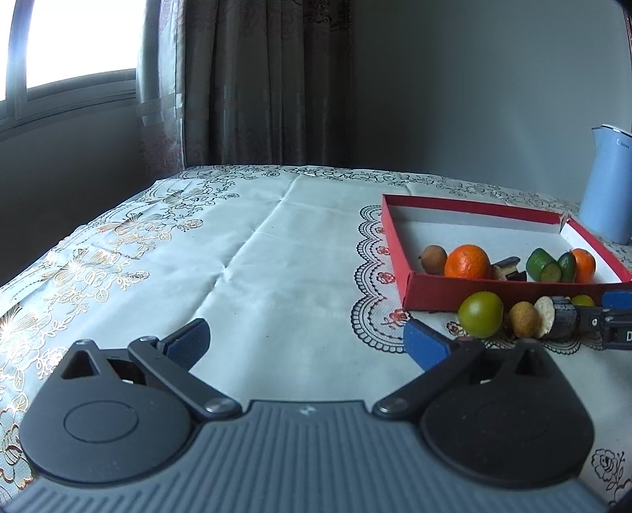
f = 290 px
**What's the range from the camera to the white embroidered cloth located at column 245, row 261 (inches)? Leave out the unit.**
11.0

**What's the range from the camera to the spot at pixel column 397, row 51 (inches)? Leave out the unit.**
39.1

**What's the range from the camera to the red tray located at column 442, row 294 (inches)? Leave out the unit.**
8.0

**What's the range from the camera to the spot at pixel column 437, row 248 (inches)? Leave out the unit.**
10.0

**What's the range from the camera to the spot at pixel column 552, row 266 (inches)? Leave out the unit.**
8.6

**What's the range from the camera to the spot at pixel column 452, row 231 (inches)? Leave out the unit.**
13.4

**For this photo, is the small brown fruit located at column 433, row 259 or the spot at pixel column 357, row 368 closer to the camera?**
spot at pixel column 357, row 368

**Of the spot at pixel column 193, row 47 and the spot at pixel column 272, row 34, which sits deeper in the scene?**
spot at pixel column 272, row 34

